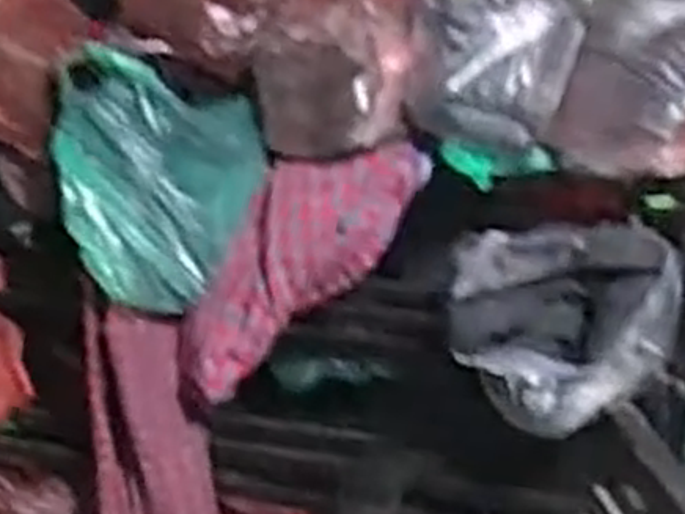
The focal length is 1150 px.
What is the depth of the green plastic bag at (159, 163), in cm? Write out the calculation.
Edges: (147, 56), (147, 314)
True span ≈ 29.4 cm
Span in pixels = 314 − 56 = 258 px
Depth = focal length × true span / span in pixels = 1150 × 29.4 / 258 = 131.0 cm
